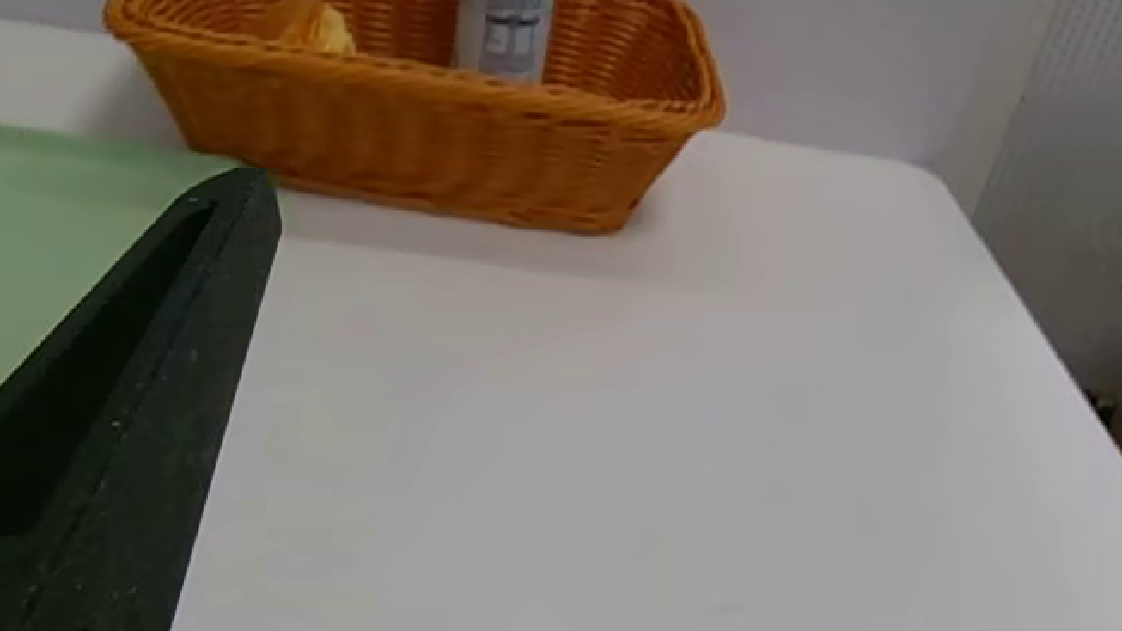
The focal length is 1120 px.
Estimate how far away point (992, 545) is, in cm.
42.4
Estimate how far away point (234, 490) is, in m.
0.37
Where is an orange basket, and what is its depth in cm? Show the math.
Pixel: (414, 98)
Opposite edges: (104, 23), (707, 128)
Span in the image = √((707 − 104)² + (128 − 23)²) = 612 px
Actual span ≈ 27.2 cm
Distance from the camera = focal length × actual span / span in the image = 1120 × 27.2 / 612 = 49.8 cm
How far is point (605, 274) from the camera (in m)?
0.55
